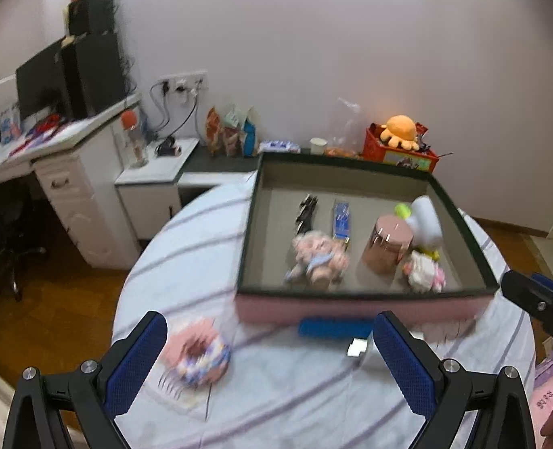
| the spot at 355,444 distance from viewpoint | 13 cm |
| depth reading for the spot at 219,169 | 103 cm |
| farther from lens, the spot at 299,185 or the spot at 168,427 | the spot at 299,185 |
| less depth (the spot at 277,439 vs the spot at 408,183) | the spot at 277,439 |
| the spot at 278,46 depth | 89 cm |
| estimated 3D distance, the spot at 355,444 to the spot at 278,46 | 122 cm |
